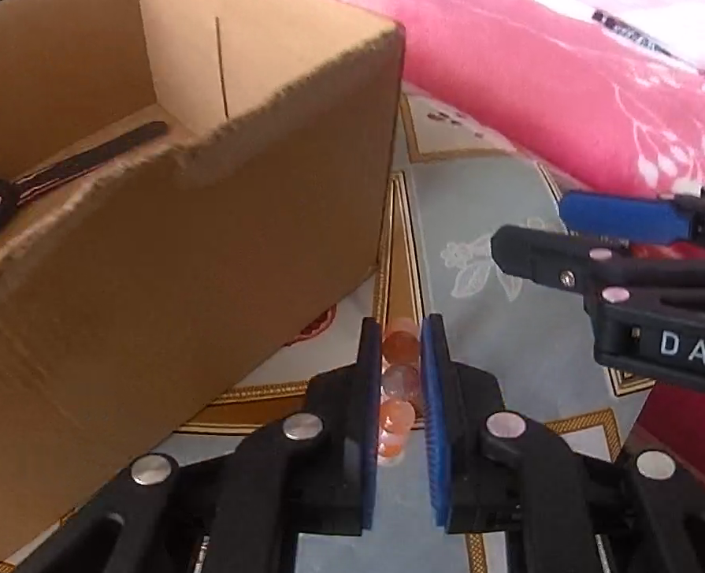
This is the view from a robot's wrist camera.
Input: Distance between pixel <510, 324> and pixel <214, 568> please
Answer in centimeters.
Output: Approx. 16.3 centimeters.
Input: Farther one, pixel <522, 193> or pixel <530, 126>?
Output: Pixel <530, 126>.
Input: Quick one: pixel <293, 104> or pixel <214, 568>, which is farther out from the camera?
Output: Pixel <293, 104>.
Input: If I drew a straight line from pixel <418, 232> to pixel <530, 126>, how long would it be? Answer in centimeters.
Output: Approx. 11.5 centimeters.
Input: Of pixel <418, 232> and pixel <515, 259>, which is a longer way from the camera?
Output: Pixel <418, 232>.
